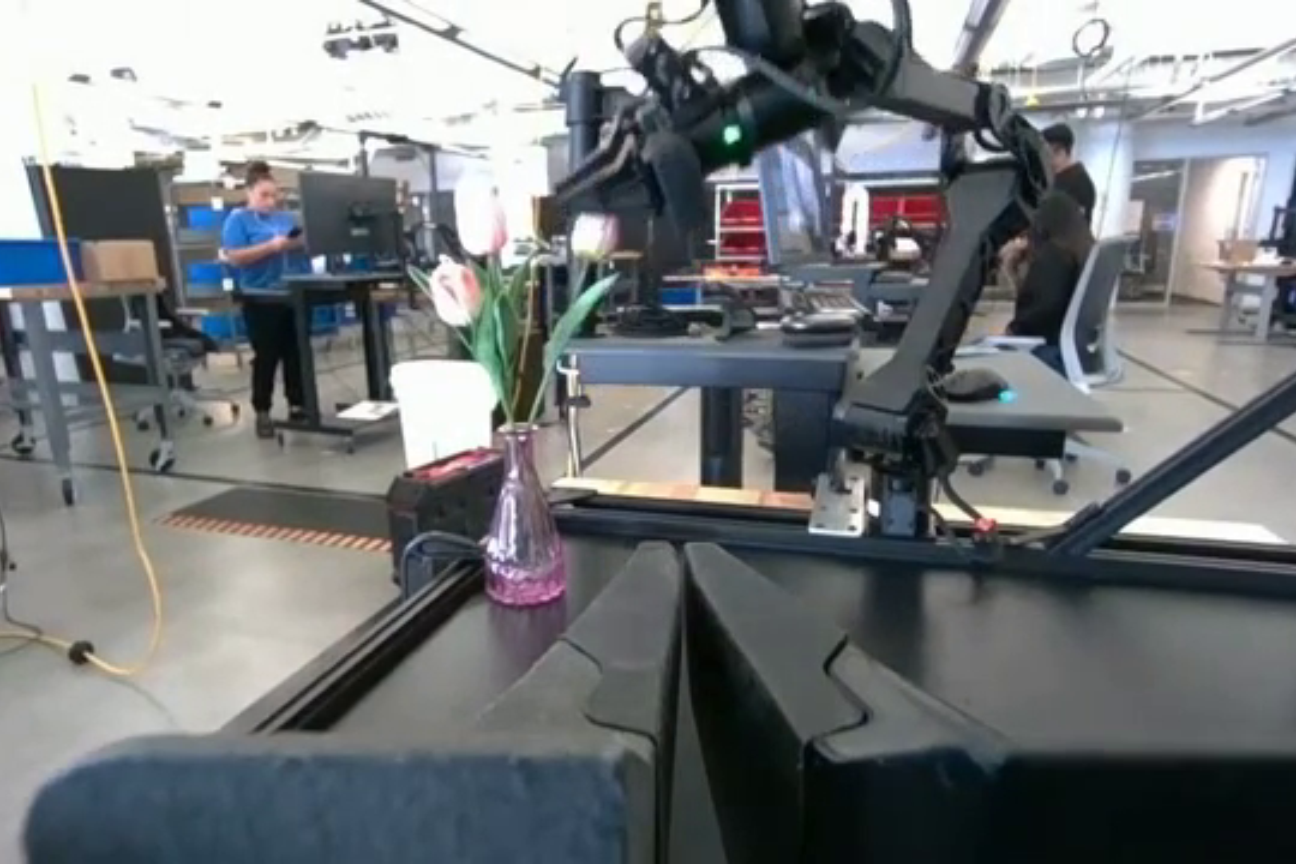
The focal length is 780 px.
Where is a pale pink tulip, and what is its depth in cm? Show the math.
Pixel: (452, 279)
Opposite edges: (456, 262), (456, 325)
Size in pixels = 325 − 262 = 63 px
Real size ≈ 4.4 cm
Depth = focal length × real size / size in pixels = 780 × 4.4 / 63 = 54.5 cm
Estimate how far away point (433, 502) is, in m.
2.501
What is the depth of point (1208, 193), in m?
4.659
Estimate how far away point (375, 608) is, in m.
2.514
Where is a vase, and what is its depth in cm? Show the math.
Pixel: (522, 543)
Opposite edges: (514, 425), (527, 607)
Size in pixels = √((527 − 514)² + (607 − 425)²) = 182 px
Real size ≈ 14.9 cm
Depth = focal length × real size / size in pixels = 780 × 14.9 / 182 = 63.9 cm
